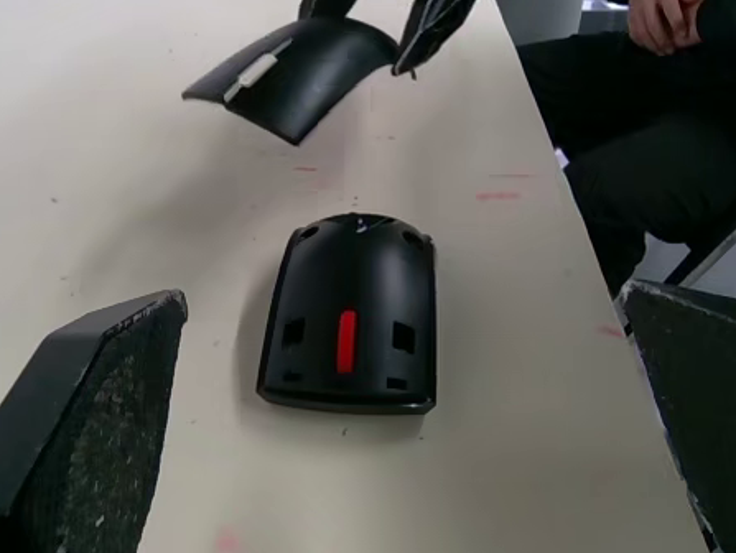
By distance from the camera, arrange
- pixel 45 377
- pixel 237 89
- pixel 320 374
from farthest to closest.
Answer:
pixel 237 89 > pixel 320 374 > pixel 45 377

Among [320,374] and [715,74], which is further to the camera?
[715,74]

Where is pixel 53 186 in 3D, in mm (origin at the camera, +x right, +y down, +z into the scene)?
(-163, -46, 324)

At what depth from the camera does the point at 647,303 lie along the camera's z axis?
9.8cm

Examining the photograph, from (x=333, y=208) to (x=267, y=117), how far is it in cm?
6.3

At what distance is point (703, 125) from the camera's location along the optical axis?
0.888m

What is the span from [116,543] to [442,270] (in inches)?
8.33

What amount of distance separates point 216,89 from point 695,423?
230 mm

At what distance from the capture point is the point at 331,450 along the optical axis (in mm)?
204

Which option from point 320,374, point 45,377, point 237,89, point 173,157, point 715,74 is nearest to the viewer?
point 45,377

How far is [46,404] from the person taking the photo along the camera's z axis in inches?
2.52

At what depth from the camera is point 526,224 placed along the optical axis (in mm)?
299

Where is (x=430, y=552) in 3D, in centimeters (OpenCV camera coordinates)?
(1.7, 7.4, 17.7)

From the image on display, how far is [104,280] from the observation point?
0.265 meters

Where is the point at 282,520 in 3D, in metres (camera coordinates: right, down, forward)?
(-0.024, 0.069, 0.184)

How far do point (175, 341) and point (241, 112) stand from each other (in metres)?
0.177

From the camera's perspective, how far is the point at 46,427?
6.1 cm

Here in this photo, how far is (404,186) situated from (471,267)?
0.225ft

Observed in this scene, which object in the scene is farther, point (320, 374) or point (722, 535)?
point (320, 374)

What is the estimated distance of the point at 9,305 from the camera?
25.3 cm

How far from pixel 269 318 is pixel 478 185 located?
143 millimetres

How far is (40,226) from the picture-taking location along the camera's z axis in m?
0.297

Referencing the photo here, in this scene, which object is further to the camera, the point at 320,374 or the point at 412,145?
the point at 412,145
